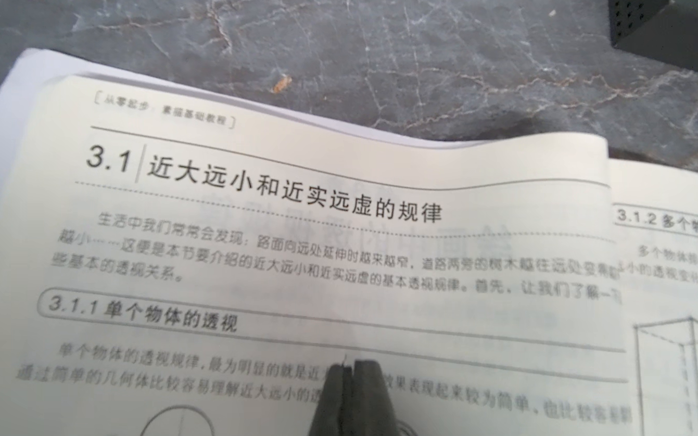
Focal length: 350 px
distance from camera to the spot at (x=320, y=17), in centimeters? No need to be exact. 13
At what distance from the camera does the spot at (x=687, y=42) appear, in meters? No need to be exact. 0.14
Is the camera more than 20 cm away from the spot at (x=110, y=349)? no
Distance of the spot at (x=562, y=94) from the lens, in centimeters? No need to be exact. 14
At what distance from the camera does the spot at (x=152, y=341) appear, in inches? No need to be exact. 4
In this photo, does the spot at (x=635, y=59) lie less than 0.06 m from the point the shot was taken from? no
